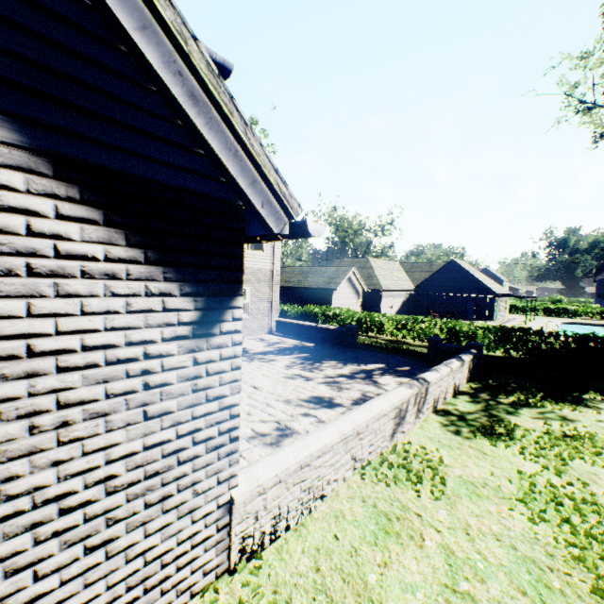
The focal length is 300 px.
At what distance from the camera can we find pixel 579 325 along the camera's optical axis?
40.2 m

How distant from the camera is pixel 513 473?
479 cm

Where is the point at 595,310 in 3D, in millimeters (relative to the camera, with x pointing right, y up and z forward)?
(43270, -1324, 44594)

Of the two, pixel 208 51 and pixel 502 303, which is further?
pixel 502 303

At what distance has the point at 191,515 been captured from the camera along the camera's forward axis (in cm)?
261

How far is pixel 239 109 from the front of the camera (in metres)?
2.12

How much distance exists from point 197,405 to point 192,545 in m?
1.24

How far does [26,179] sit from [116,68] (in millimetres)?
951

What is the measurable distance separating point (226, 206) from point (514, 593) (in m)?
4.48

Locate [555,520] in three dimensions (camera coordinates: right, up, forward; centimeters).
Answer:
(323, -278, 385)

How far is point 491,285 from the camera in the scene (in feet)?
130

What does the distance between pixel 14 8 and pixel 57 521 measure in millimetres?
2976

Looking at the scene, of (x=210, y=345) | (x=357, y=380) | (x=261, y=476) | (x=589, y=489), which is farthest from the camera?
(x=357, y=380)

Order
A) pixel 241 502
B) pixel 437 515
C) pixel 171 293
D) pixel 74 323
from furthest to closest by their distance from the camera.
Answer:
1. pixel 437 515
2. pixel 241 502
3. pixel 171 293
4. pixel 74 323

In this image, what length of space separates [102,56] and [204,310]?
1.81 metres

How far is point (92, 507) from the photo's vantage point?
2.05 meters

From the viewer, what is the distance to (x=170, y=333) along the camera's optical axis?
93.2 inches

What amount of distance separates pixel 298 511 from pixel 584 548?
10.7ft

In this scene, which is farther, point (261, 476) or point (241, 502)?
point (261, 476)

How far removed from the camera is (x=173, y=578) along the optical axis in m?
2.53

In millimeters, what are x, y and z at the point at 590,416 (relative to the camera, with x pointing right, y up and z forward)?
(6858, -2728, 7184)

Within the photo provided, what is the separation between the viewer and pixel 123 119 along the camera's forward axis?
2029 millimetres

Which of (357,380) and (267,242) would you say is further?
(357,380)
